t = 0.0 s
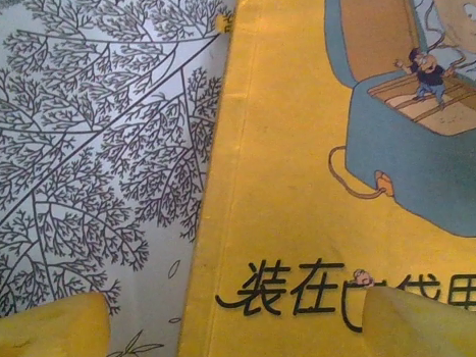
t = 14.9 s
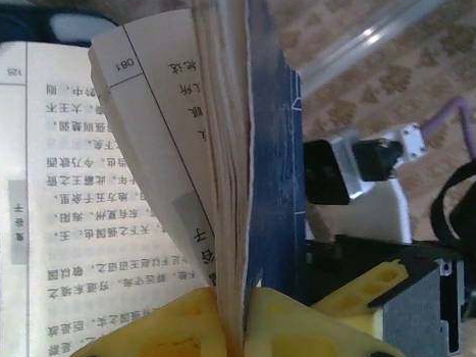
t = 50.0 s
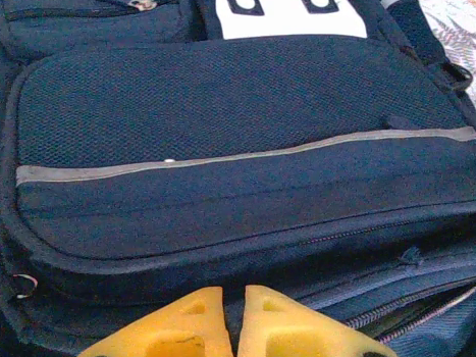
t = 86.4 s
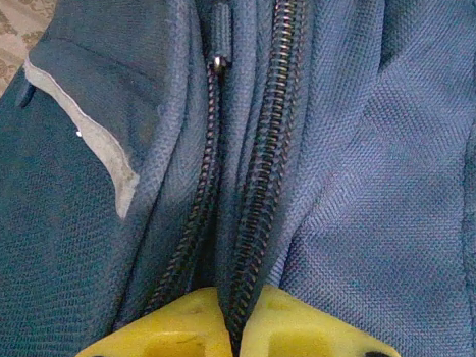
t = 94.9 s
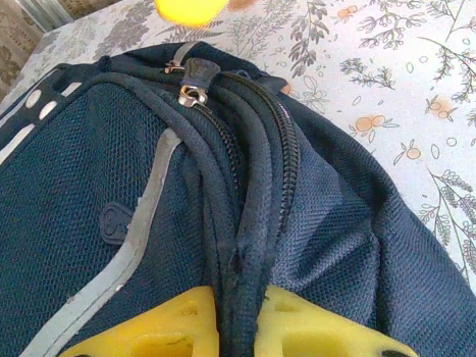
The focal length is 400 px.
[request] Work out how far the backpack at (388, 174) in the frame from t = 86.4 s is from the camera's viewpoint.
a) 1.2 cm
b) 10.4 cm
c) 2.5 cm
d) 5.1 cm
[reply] b)
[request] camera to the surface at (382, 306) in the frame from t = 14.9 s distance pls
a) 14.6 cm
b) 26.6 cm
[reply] a)
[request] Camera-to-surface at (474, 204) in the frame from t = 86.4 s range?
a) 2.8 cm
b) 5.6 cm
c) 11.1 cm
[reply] c)
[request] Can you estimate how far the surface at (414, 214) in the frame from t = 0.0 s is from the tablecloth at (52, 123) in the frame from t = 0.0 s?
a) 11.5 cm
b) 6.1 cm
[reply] a)
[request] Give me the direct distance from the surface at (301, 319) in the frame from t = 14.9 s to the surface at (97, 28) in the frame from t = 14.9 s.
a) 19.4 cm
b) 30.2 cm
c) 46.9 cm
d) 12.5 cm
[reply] c)
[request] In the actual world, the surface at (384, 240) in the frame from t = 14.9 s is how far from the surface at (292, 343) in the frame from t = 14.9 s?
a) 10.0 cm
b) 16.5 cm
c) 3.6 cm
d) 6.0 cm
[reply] b)
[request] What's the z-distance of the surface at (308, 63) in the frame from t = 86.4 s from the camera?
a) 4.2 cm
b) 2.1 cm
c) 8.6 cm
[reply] c)
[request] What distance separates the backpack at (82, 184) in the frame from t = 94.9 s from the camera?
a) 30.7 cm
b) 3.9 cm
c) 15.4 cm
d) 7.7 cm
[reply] c)
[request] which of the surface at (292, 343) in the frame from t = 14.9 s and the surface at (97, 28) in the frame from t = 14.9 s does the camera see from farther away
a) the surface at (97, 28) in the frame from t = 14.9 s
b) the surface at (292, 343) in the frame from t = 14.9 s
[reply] a)
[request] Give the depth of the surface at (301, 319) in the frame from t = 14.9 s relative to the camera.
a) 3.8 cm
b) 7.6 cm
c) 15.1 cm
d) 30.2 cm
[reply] b)
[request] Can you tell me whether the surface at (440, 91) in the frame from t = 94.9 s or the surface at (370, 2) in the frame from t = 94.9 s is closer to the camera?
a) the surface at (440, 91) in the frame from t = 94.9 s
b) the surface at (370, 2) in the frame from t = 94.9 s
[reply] a)
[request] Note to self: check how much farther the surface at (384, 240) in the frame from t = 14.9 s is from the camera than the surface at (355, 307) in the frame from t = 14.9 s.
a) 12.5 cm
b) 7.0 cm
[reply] b)
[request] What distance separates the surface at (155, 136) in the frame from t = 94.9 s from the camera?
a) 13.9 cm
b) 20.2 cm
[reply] a)
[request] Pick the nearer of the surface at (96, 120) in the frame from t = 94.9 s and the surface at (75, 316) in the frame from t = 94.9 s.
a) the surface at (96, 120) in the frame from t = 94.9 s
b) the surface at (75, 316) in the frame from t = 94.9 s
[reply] b)
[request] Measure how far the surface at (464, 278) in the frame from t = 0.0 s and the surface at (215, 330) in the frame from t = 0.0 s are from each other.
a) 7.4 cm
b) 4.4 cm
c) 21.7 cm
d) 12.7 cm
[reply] a)
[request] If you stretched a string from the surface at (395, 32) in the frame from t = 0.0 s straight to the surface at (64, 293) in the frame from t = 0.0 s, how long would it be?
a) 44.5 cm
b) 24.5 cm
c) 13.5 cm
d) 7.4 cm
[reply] c)
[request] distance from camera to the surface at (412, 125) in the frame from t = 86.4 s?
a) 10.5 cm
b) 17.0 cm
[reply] a)
